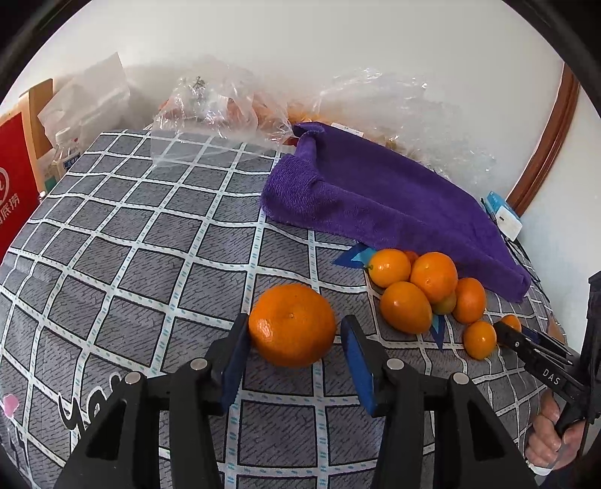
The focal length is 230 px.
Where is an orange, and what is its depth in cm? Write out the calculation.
Location: (291, 319)
Edge pixels: (248, 325), (336, 325)
Size in pixels = 336 - 248 = 88 px
Actual size ≈ 4.1 cm
Distance from the camera = focal length · actual size / size in pixels = 230 · 4.1 / 88 = 10.7 cm
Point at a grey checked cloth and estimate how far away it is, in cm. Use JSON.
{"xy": [134, 265], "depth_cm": 12.1}
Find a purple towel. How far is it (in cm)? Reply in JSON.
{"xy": [332, 192], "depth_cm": 16.7}
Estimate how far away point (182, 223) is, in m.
0.156
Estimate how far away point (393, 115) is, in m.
0.359
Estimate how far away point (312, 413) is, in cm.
9.6
